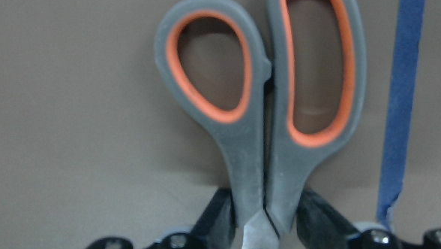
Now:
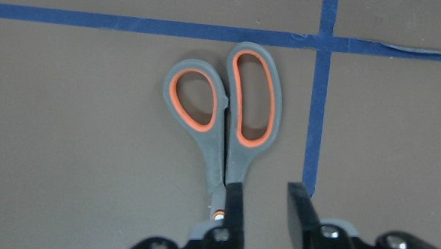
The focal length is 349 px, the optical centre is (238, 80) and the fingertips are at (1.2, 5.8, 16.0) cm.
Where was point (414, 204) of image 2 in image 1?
out of view
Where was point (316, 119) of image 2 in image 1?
[404, 69]
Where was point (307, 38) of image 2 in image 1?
out of view
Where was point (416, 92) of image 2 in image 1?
out of view
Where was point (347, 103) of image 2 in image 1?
out of view
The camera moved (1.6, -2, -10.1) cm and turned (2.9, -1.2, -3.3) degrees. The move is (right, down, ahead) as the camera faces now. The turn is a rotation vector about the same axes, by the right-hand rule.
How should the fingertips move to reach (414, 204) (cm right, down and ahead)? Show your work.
Match in image 1: out of view, so can't triangulate
Depth by eye: about 24.0 cm
Right of the camera = (x - centre x) * depth / focal length = (414 - 238) * 24.0 / 349 = 12.1 cm
Down from the camera = (y - centre y) * depth / focal length = (204 - 80) * 24.0 / 349 = 8.5 cm
Offset = (right, down, depth) - fingertips = (12.1, 8.5, 24.0) - (1.2, 5.8, 16.0) = (10.9, 2.7, 8.0) cm
Between the fingers? no
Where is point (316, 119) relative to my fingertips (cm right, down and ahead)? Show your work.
Match in image 1: (404, 69)
Lens distortion: small
Corrected for the turn = (404, 69) rotated by (-2.9, 1.2, 3.3) degrees = (413, 97)
Shift in x = 413 - 316 = 97 px
Pixels from centre = 413 - 238 = 175 px
Depth = (focal length * move right - pixels from centre * move ahead) / shift = (349 * 1.6 - 175 * (-10.1)) / 97 = (558.4 - (-1767.5)) / 97 = 2325.9 / 97 = 24.0 cm
Right of the camera = (x - centre x) * depth / focal length = (316 - 238) * 24.0 / 349 = 5.4 cm
Down from the camera = (y - centre y) * depth / focal length = (119 - 80) * 24.0 / 349 = 2.7 cm
Offset = (right, down, depth) - fingertips = (5.4, 2.7, 24.0) - (1.2, 5.8, 16.0) = (4.2, -3.1, 8.0) cm
Between the fingers? no
